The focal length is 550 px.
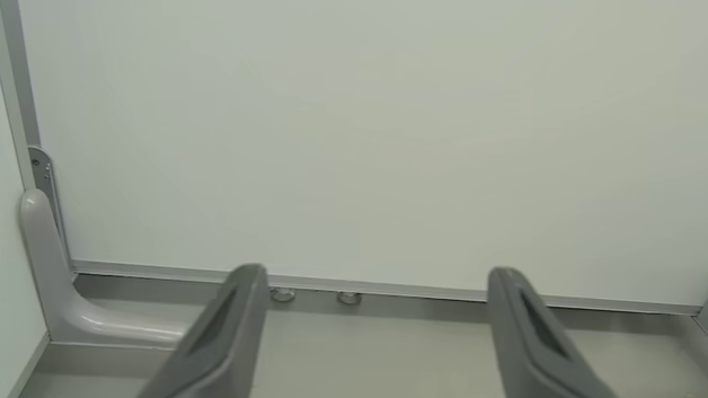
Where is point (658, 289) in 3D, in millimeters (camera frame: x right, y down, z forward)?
(470, 137, 818)

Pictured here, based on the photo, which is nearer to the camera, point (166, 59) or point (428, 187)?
point (166, 59)

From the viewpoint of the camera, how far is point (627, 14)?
2.014ft

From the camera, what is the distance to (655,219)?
2.462ft

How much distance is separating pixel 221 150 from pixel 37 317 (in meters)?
0.274

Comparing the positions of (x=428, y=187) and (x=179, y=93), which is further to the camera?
(x=428, y=187)

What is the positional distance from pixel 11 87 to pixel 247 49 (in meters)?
0.228

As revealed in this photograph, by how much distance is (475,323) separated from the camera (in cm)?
84.6

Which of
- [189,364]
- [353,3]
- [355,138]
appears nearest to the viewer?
[189,364]

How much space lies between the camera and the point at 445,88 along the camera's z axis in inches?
25.25

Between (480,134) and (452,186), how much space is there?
0.075 meters

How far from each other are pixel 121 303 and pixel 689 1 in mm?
810

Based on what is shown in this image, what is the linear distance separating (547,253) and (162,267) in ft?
1.755

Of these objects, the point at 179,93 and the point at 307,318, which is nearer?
the point at 179,93

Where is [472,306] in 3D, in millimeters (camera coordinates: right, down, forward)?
(198, 174, 884)

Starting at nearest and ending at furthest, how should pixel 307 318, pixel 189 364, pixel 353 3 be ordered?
1. pixel 189 364
2. pixel 353 3
3. pixel 307 318

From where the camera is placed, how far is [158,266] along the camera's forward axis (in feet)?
2.429

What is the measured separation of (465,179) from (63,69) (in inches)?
18.83

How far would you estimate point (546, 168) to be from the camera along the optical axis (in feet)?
2.305

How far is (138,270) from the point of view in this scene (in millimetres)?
739

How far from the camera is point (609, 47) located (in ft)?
2.071

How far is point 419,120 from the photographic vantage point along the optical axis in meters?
0.659

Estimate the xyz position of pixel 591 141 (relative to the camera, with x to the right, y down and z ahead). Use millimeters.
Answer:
(298, -73, 687)
